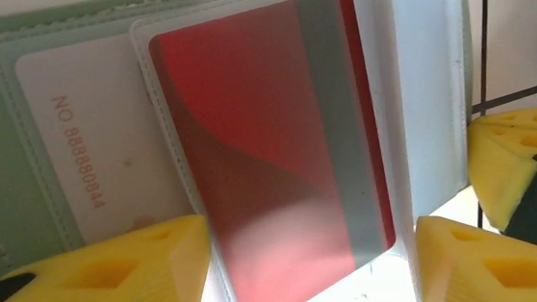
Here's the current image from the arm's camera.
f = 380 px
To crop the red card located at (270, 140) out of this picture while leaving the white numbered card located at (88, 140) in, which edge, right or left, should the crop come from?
Right.
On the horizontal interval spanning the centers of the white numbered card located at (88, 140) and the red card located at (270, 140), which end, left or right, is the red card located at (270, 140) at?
Right.
